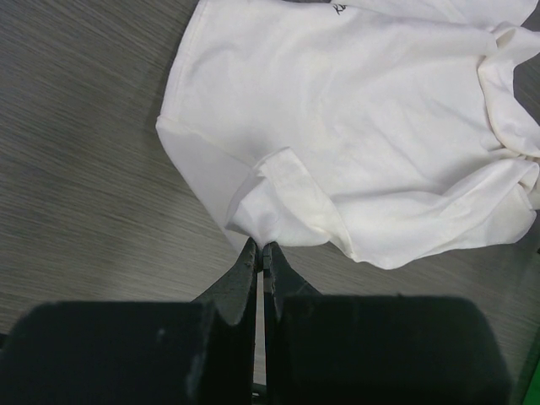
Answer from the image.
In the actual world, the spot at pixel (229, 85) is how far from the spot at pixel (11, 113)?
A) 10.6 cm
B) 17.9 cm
B
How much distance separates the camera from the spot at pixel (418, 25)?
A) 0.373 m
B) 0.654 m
A
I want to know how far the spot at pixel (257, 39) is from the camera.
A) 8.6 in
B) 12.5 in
B
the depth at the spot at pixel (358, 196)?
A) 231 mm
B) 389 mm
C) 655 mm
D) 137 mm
B
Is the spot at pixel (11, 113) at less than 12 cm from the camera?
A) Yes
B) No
B
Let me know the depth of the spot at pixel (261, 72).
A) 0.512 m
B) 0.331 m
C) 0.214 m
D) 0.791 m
B
